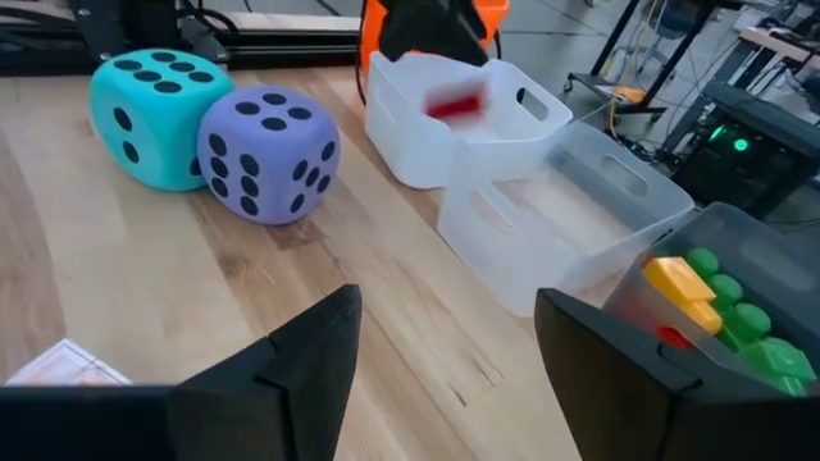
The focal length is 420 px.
Placing a thin print of this photo face up on a lightbox and looking down, which side would the white bin at (551, 218) appear on: left or right? right
To approach the teal die at (158, 87) from its side facing away from the gripper, should you come in from the left or right, in the camera's view? left
If I flick the teal die at (158, 87) sideways toward whichever left-or-right border of the image is closest, does it go right or left? left
